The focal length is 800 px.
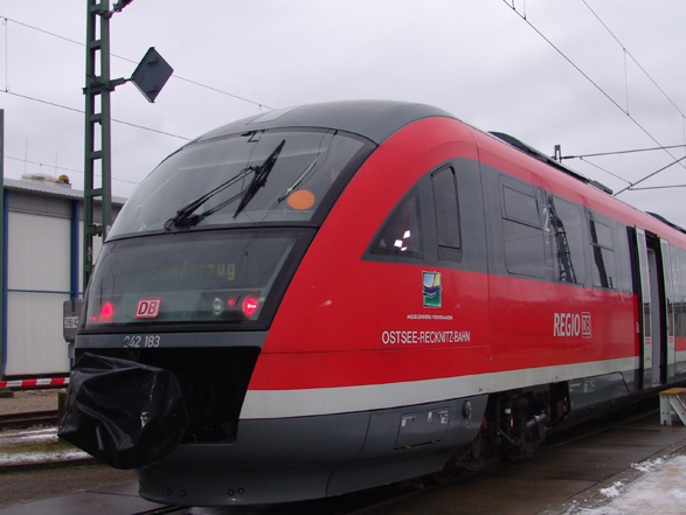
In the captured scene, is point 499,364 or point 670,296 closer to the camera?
point 499,364

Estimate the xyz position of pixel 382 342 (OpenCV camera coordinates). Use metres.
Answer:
(0.28, 0.61, 5.68)

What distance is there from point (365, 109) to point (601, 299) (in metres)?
4.91

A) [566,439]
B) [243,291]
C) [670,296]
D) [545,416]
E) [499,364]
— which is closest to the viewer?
[243,291]

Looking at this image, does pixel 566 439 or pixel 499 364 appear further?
pixel 566 439

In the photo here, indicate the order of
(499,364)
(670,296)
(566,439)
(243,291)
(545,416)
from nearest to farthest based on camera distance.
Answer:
1. (243,291)
2. (499,364)
3. (545,416)
4. (566,439)
5. (670,296)

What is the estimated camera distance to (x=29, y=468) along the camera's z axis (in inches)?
353

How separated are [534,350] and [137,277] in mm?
3971

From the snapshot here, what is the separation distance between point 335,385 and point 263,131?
2349 mm

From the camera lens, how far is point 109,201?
10.0 metres

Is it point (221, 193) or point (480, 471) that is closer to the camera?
point (221, 193)

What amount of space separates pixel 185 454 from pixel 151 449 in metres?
0.24

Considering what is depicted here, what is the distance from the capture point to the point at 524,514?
6.49 meters

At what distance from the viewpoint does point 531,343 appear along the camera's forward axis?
777cm

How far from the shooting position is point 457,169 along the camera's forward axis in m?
6.88

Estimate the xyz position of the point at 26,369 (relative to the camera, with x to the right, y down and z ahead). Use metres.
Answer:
(-11.89, 4.21, 29.89)

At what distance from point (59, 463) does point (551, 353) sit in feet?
18.4

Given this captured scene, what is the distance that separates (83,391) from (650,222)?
1095cm

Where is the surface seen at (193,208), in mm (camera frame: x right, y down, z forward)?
(-1146, -376, 6102)

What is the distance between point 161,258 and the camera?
232 inches

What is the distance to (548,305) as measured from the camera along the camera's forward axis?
27.4 feet

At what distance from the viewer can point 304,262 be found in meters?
5.33

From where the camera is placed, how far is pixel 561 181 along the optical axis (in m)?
9.66
